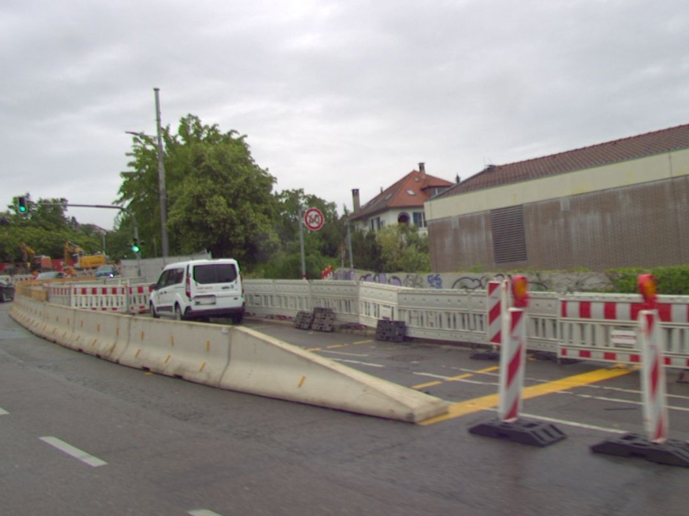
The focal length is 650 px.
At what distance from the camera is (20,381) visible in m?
10.5

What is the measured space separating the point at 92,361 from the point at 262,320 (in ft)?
24.1

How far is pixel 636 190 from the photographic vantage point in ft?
68.7

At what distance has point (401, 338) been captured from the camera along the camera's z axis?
13321 millimetres

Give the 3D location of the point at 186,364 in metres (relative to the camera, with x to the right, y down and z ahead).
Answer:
(-2.33, 1.54, 9.84)

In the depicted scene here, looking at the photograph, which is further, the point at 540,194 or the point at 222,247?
the point at 222,247

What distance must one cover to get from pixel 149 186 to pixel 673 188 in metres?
35.9

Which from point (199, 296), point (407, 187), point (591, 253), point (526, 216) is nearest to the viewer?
point (199, 296)

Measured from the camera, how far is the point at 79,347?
13.6m

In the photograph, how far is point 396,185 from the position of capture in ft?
238

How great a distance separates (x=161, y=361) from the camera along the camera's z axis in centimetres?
1053

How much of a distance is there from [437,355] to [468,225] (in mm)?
15013

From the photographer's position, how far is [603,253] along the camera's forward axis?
21.8 meters

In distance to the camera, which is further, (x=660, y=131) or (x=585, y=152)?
(x=585, y=152)

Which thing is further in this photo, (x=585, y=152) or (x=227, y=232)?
(x=227, y=232)

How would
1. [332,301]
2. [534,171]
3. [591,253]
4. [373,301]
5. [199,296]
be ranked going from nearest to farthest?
[373,301] < [332,301] < [199,296] < [591,253] < [534,171]

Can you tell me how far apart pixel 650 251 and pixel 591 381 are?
13818mm

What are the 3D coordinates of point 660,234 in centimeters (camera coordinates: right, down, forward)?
(1026, -75, 2041)

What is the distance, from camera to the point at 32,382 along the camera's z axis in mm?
10363

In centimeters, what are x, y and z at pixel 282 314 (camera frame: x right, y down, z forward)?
(-168, 154, 1817)

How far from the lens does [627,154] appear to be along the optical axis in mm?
23126

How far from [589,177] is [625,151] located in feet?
11.2

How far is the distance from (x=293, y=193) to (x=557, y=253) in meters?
50.6
